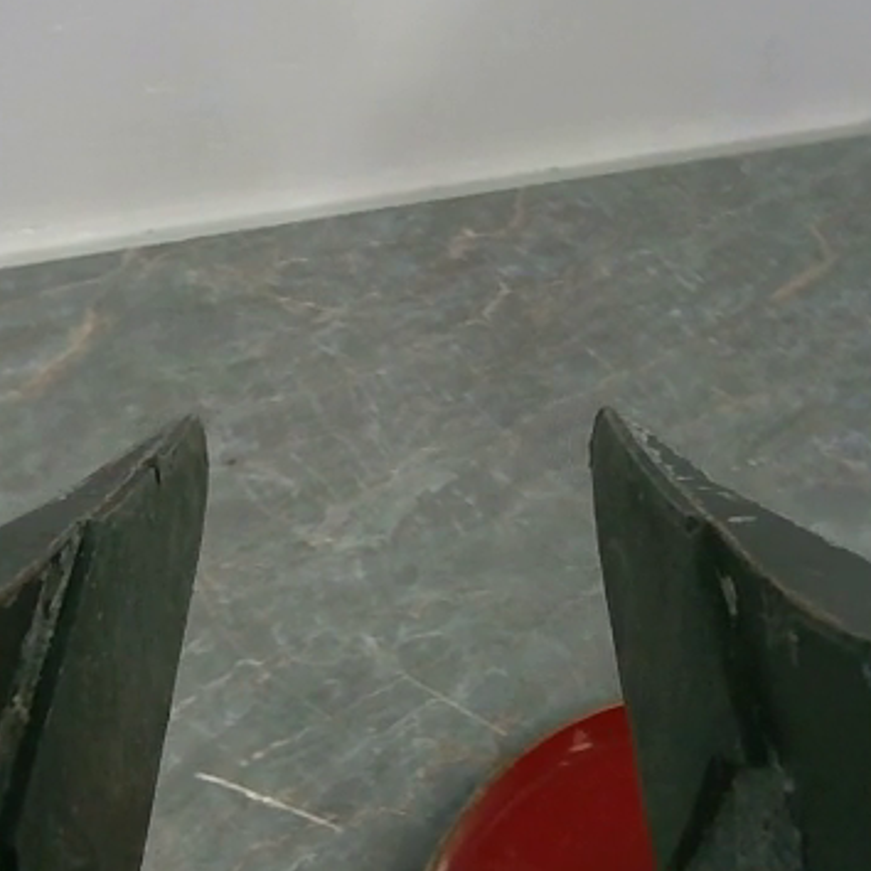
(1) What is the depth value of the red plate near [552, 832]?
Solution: Looking through the camera, the red plate is about 42.3 cm away.
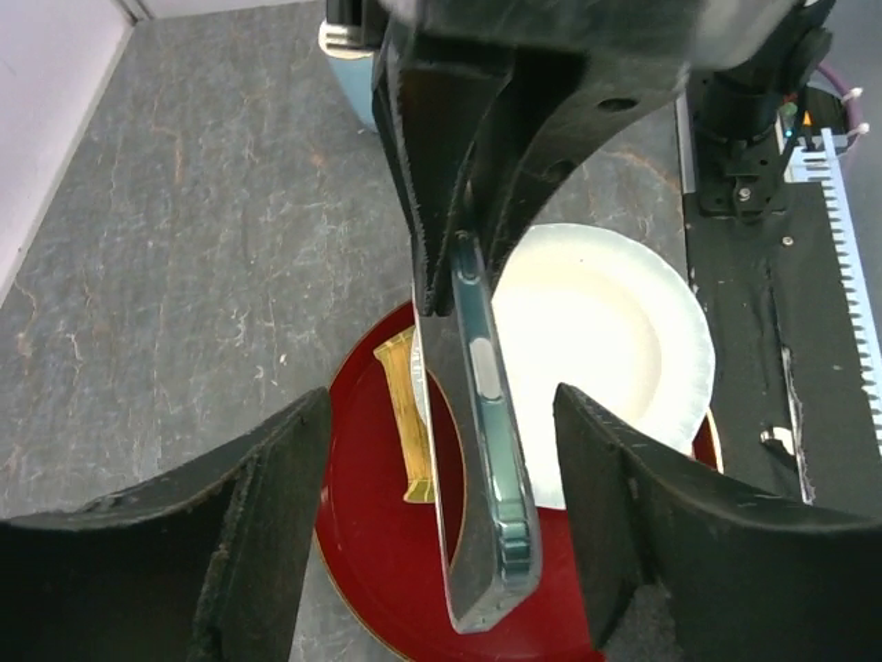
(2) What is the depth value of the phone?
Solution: Looking through the camera, the phone is about 12.1 cm away.
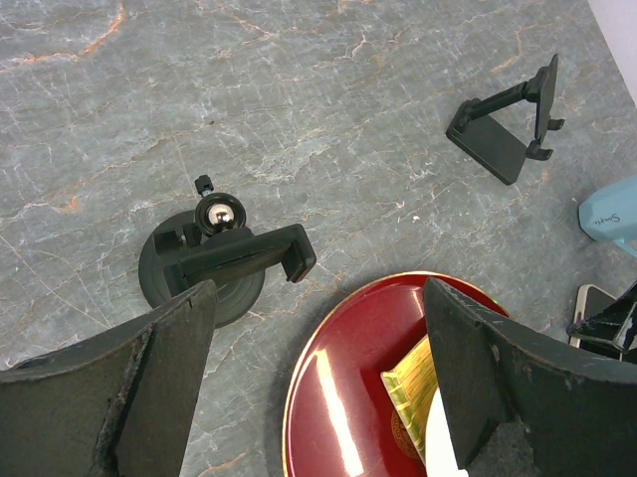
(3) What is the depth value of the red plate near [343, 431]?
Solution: Looking through the camera, the red plate is about 36.5 cm away.
